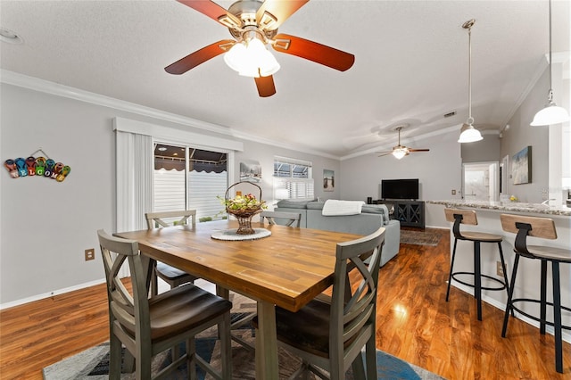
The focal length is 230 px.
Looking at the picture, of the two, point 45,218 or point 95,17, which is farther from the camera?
point 45,218

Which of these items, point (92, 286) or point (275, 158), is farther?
point (275, 158)

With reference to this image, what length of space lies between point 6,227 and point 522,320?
4809 millimetres

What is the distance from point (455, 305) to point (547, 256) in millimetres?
1062

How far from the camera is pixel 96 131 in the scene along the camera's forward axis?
2.80 m

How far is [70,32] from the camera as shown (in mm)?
1822

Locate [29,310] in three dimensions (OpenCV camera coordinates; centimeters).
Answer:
(-245, 116, 223)

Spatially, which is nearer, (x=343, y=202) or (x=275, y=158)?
(x=343, y=202)

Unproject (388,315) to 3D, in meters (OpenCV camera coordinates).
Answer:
(0.94, 1.15, 2.13)

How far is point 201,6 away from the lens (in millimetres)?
1101

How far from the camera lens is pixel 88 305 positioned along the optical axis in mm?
2330

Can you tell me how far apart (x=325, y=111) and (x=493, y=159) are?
567 centimetres

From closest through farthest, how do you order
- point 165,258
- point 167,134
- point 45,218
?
point 165,258
point 45,218
point 167,134

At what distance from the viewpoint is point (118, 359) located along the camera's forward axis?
4.00ft

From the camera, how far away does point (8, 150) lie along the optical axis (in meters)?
2.27

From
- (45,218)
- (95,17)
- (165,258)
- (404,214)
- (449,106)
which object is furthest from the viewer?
(404,214)

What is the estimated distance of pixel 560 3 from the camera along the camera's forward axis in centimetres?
186

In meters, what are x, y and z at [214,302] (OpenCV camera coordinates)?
(-0.38, 0.61, 1.26)

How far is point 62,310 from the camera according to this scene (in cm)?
223

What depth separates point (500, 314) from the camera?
2.12 meters

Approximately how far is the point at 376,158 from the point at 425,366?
6864 mm

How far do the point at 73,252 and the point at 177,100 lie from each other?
2.19 m

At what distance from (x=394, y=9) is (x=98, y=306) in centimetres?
379
